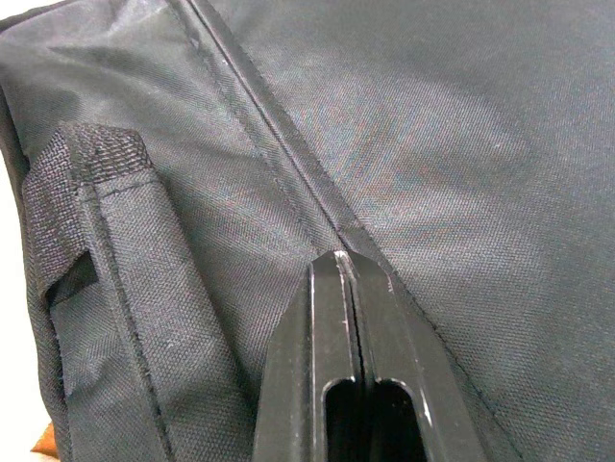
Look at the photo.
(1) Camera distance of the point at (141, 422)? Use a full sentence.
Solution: From the lens, the point at (141, 422) is about 7.9 cm away.
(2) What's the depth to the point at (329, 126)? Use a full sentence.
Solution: The point at (329, 126) appears at a camera distance of 12.3 cm.
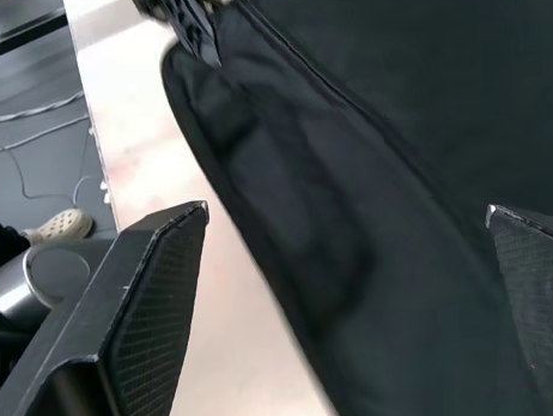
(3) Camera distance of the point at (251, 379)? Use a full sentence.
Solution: From the lens, the point at (251, 379) is about 24.5 cm away.
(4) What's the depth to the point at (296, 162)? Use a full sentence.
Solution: The point at (296, 162) appears at a camera distance of 30.2 cm.
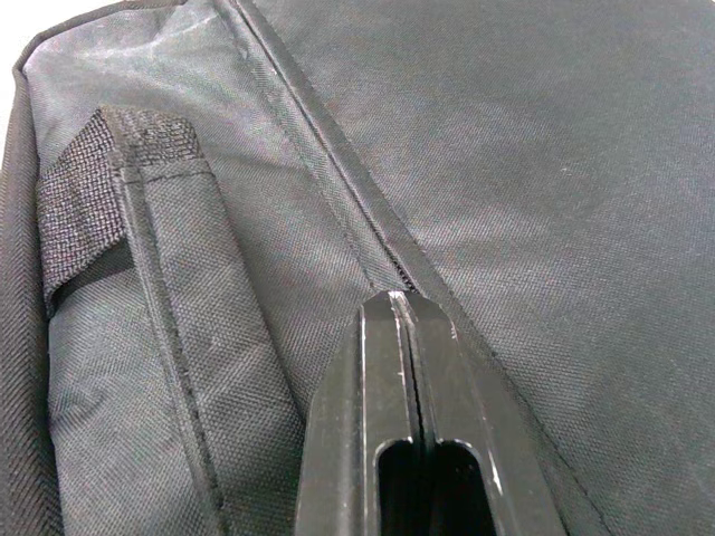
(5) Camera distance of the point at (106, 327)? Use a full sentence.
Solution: From the lens, the point at (106, 327) is about 10.0 cm away.
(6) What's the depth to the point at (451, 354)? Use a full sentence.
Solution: The point at (451, 354) appears at a camera distance of 7.0 cm.
